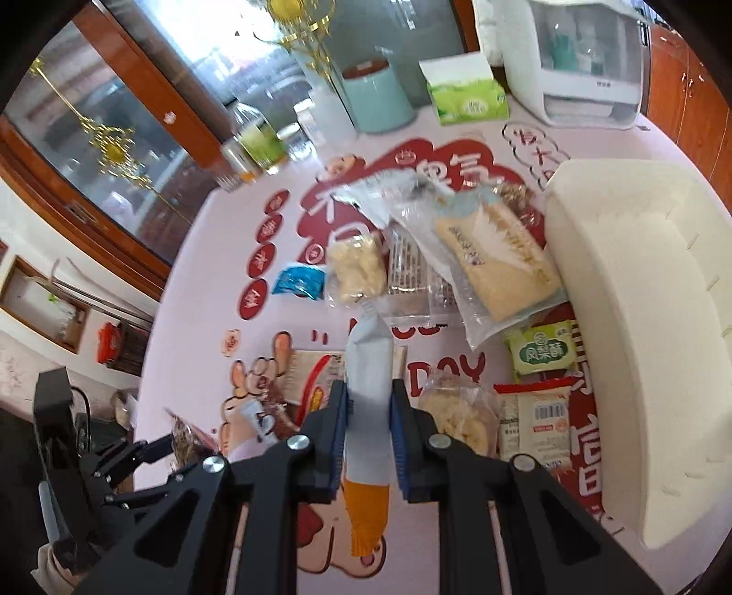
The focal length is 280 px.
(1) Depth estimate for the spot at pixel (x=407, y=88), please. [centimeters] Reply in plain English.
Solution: Relative to the camera, the spot at pixel (x=407, y=88) sits at a depth of 41.3 centimeters.
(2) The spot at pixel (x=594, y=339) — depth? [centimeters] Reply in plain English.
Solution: Looking through the camera, the spot at pixel (x=594, y=339) is about 16.3 centimeters away.
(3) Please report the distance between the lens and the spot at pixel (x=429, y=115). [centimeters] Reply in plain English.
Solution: From the lens, the spot at pixel (x=429, y=115) is about 42.3 centimeters away.
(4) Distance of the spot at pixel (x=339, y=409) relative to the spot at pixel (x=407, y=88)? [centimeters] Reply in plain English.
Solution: The spot at pixel (x=339, y=409) lies at a distance from the spot at pixel (x=407, y=88) of about 58.1 centimeters.
